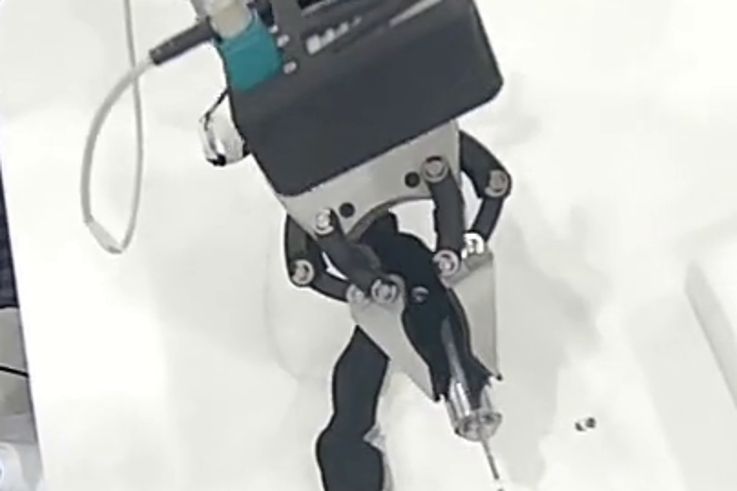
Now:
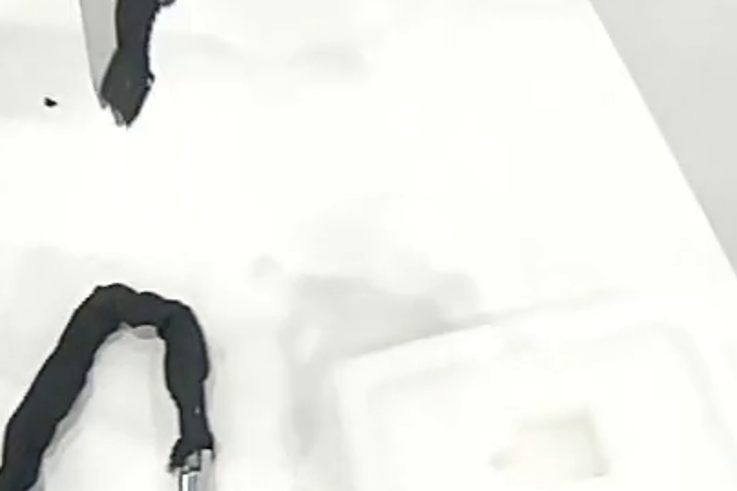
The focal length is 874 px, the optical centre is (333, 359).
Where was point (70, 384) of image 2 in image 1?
hidden
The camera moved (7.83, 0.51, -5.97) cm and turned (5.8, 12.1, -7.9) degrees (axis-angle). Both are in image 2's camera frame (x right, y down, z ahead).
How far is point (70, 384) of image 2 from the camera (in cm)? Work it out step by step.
In image 1: hidden, so can't triangulate
Depth by eye ≈ 49.7 cm
